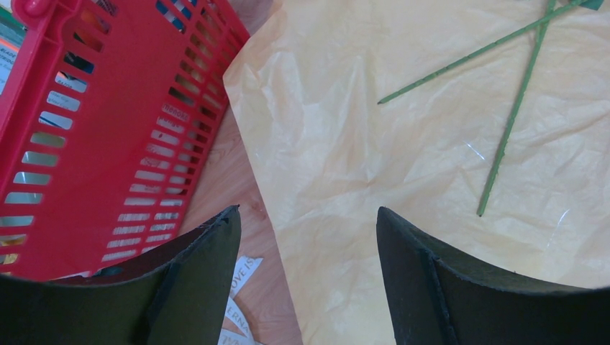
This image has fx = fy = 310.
the stem at column 541, row 31 lateral displacement from the fingertips (centimetres; count right as positive): 22.4
end effector to the stem at column 541, row 31 axial (centimetres): 21.6
side shift to align with the red basket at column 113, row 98 (centimetres; count right as positive): -16.7
